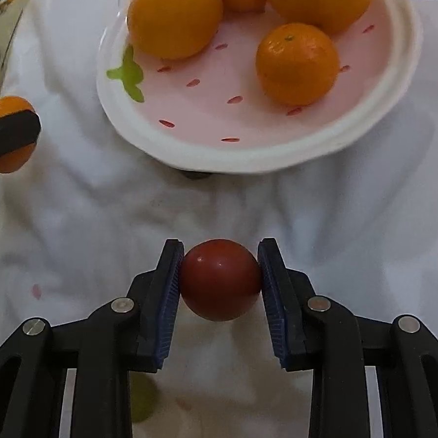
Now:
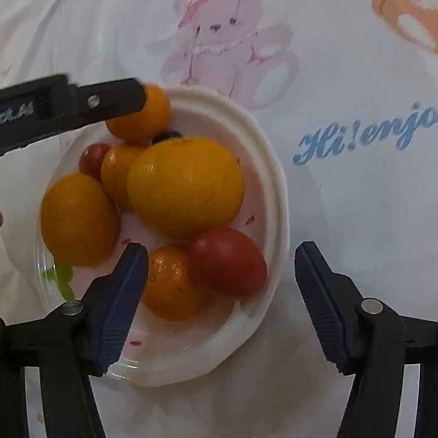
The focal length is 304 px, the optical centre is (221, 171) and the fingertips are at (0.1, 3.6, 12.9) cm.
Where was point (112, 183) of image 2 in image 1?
out of view
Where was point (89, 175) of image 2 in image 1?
out of view
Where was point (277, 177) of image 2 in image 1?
out of view
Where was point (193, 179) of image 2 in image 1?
out of view
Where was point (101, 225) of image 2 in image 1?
[209, 12]
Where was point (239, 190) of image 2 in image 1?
out of view
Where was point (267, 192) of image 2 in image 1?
[389, 5]
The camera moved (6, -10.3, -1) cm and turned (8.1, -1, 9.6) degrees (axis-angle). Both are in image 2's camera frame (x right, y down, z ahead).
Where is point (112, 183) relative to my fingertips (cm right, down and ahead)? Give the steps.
Match in image 1: out of view, so can't triangulate
Estimated depth ≈ 18.4 cm
Right of the camera ≈ -6.9 cm
Down from the camera ≈ 0.7 cm
From the fingertips = (right, down, depth) - fingertips = (-6.9, 0.7, 18.4) - (0.1, 3.6, 12.9) = (-7.0, -2.9, 5.5) cm
If I closed now, would that point be between the fingertips? no
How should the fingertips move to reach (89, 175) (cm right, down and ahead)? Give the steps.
Match in image 1: out of view, so can't triangulate
Estimated depth ≈ 19.1 cm
Right of the camera ≈ -8.9 cm
Down from the camera ≈ 0.2 cm
From the fingertips = (right, down, depth) - fingertips = (-8.9, 0.2, 19.1) - (0.1, 3.6, 12.9) = (-9.0, -3.4, 6.2) cm
If I closed now, would that point be between the fingertips? no
